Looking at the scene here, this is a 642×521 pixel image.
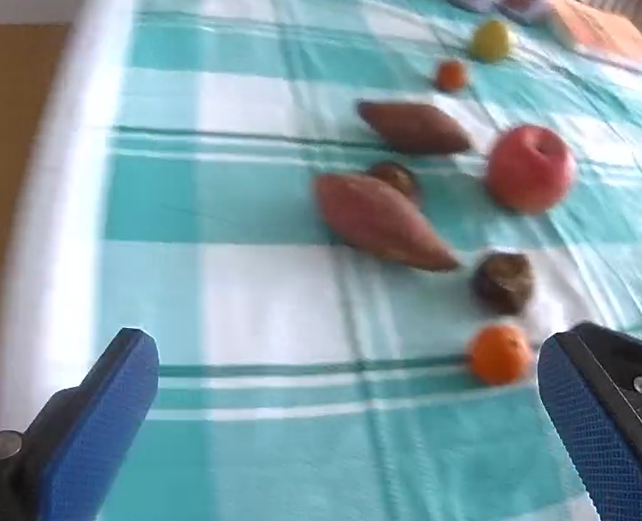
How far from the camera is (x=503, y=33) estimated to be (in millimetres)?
491

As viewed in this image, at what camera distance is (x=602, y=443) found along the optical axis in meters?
0.083

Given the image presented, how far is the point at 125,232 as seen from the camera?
285mm

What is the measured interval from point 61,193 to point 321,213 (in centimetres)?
18.6

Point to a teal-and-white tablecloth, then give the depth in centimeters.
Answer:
[267, 481], 22.3 centimeters

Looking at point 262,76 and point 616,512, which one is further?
point 262,76

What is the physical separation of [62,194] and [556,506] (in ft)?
0.884

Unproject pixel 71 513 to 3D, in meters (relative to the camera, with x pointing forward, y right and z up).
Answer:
(0.073, -0.041, -0.043)

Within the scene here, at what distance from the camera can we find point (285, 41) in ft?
1.475

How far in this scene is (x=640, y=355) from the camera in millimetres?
154

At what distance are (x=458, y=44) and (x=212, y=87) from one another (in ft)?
0.974

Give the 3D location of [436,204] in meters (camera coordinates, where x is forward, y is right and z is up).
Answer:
(0.359, 0.080, 0.038)

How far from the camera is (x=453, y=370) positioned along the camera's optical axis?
0.281 m

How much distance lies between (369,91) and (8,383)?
0.373 metres

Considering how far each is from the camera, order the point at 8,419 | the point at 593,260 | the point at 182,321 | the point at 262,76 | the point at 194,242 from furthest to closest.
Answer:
the point at 262,76, the point at 593,260, the point at 194,242, the point at 182,321, the point at 8,419

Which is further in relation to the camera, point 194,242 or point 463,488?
point 194,242

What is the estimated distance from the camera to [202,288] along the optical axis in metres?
0.277

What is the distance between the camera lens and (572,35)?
1.976 ft
